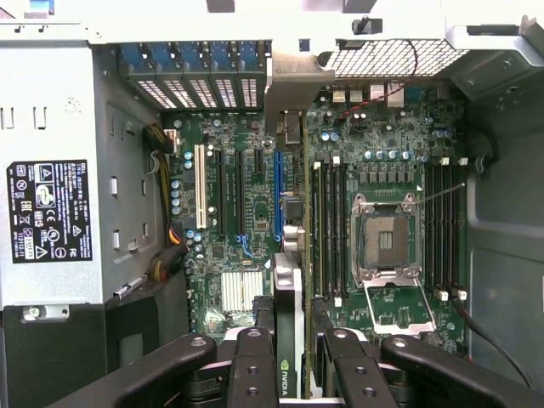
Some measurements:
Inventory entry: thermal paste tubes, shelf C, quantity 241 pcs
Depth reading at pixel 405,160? It's roughly 36.0 cm from the lens.
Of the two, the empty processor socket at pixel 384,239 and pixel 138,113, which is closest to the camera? The nearer one is pixel 138,113.
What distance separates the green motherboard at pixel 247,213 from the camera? Somewhere near 35.7 cm.
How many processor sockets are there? There is one processor socket.
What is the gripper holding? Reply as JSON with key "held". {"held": "graphics card"}
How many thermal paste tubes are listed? 241 pcs
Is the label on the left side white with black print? No, the label is black with white print.
